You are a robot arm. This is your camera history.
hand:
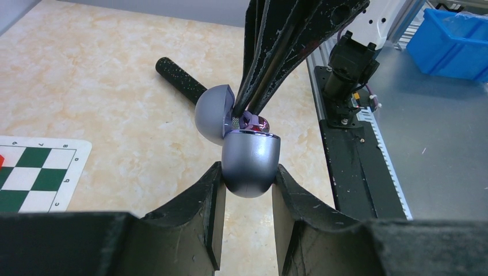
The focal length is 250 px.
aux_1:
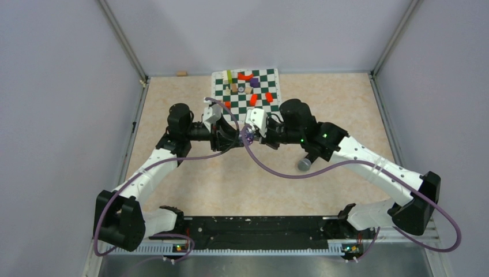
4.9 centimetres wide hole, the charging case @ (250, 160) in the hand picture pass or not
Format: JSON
{"estimate": true}
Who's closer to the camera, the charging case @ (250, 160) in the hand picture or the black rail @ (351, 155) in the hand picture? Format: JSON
{"estimate": "charging case"}
